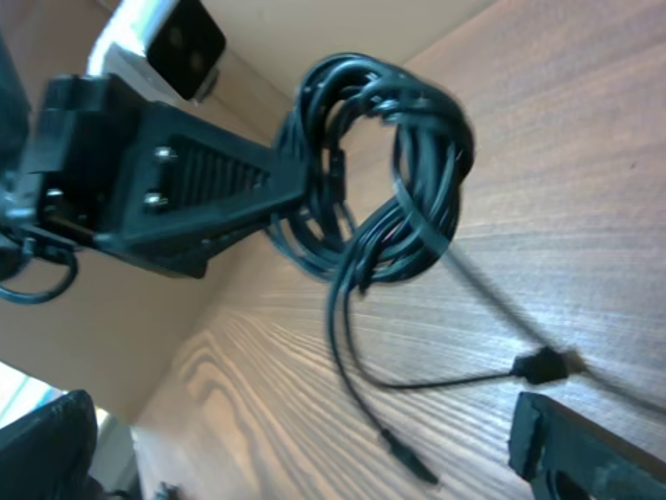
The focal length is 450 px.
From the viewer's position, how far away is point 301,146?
0.178m

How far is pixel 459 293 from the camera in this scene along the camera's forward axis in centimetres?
33.7

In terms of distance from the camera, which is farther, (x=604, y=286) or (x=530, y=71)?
(x=530, y=71)

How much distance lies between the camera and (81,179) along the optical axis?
174mm

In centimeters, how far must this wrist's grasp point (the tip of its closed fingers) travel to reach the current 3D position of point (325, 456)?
28.8

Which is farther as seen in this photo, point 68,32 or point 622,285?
point 68,32

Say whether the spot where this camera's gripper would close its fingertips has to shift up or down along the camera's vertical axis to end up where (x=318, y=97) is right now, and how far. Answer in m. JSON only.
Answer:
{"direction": "up", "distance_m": 0.092}

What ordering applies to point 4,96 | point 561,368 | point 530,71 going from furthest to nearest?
point 530,71 > point 561,368 > point 4,96

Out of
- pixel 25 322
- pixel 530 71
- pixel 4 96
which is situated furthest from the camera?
pixel 25 322

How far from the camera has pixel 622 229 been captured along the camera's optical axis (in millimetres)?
261

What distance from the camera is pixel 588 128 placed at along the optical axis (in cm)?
32.9

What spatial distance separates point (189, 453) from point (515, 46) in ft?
2.029

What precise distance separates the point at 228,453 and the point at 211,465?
36 millimetres

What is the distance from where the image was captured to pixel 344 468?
32.8 cm

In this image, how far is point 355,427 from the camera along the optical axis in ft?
1.128

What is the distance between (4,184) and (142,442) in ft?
2.257

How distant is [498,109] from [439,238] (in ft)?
1.184

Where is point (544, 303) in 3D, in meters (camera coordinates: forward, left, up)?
(0.274, -0.126, -0.032)

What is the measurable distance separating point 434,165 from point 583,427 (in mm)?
80

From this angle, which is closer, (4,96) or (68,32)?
(4,96)

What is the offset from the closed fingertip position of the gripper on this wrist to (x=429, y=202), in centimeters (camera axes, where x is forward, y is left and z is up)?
(4.1, -3.4, 4.9)

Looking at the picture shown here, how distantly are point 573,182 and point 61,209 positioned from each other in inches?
11.96

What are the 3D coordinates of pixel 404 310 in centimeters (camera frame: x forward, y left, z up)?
(38.1, -5.9, -5.1)

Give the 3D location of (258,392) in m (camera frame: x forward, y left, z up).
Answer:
(0.509, 0.085, -0.162)

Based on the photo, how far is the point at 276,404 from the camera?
460 millimetres

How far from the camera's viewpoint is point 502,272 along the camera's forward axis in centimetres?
31.5

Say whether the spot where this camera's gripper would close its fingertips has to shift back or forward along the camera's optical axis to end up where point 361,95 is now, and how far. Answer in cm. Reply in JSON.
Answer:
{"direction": "forward", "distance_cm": 5.6}
